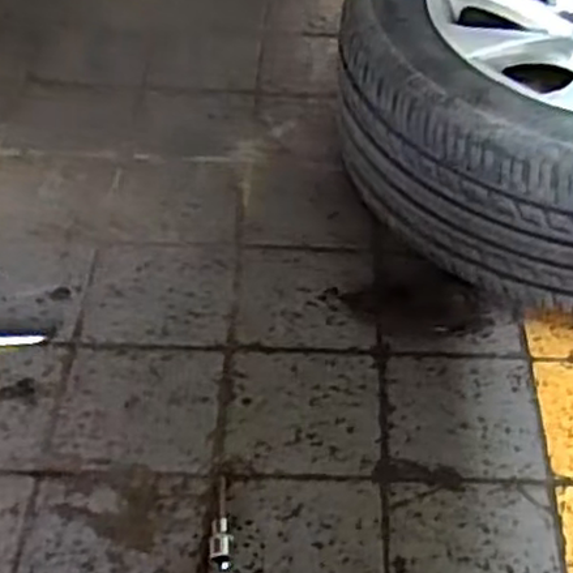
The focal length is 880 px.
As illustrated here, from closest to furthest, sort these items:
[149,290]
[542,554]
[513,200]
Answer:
[542,554]
[513,200]
[149,290]

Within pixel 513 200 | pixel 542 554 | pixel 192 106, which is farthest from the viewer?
pixel 192 106

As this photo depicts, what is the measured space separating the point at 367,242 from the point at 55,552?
1.593 ft

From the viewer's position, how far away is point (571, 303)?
88.6cm

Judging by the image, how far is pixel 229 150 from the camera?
1140 millimetres

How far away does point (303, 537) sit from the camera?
0.748 m

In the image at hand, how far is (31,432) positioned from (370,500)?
1.050ft

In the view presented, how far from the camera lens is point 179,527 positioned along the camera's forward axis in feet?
2.474

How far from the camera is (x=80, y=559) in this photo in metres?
0.738

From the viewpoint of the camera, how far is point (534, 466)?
79.4cm

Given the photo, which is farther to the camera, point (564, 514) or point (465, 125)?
point (465, 125)

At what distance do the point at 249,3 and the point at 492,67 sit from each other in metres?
0.580

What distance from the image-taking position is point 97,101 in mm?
1213

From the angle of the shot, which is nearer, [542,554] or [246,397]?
[542,554]

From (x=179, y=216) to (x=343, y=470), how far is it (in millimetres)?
394

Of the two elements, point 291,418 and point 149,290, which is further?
point 149,290

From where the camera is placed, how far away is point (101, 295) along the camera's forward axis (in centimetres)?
96.1

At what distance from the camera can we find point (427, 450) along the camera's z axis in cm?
80.9

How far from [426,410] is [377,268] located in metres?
0.200

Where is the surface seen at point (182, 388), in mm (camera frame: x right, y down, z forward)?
(-101, 100, 867)

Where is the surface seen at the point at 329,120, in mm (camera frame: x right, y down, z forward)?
(58, -214, 1183)

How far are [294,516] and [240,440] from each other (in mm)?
95

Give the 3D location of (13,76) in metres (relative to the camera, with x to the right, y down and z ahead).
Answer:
(-0.359, -0.274, 1.251)
